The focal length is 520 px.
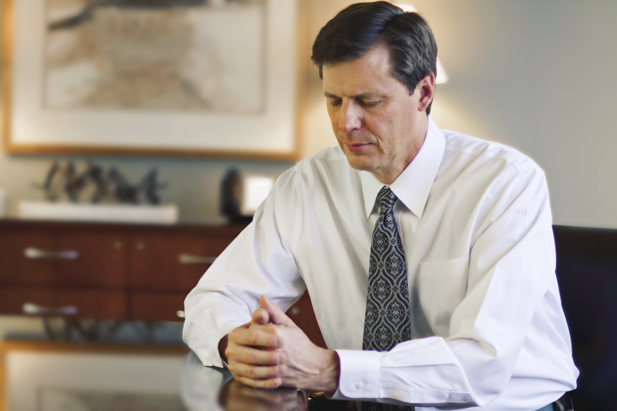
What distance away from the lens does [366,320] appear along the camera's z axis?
3.87 feet

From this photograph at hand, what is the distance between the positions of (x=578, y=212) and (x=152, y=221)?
2.25 metres

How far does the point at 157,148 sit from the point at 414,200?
6.95 feet

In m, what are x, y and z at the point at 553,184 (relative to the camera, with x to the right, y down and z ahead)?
(1.33, -0.12, 2.85)

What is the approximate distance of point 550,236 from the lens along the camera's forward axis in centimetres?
109

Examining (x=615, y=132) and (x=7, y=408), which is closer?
(x=7, y=408)

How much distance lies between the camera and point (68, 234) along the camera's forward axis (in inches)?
99.1

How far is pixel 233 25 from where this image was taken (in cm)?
300

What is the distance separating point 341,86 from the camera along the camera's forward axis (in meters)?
1.17

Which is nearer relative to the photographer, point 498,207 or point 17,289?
point 498,207

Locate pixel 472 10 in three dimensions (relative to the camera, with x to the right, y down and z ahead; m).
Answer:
(0.90, -1.08, 2.89)

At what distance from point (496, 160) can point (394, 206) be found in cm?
26

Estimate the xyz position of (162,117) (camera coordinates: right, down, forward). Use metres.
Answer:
(-0.84, -0.51, 3.02)

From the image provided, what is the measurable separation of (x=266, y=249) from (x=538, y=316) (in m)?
0.65

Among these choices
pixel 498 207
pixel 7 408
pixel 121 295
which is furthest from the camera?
pixel 121 295

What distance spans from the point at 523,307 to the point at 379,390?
1.05 ft

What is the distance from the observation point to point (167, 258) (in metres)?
2.48

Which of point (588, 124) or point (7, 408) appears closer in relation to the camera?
point (7, 408)

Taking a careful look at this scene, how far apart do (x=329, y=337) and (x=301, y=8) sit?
217 centimetres

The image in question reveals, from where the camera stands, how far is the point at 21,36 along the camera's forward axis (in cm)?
305

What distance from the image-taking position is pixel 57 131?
306 cm

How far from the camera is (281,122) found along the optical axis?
2.98 metres

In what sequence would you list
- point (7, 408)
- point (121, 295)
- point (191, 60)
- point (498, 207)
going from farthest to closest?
1. point (191, 60)
2. point (121, 295)
3. point (498, 207)
4. point (7, 408)
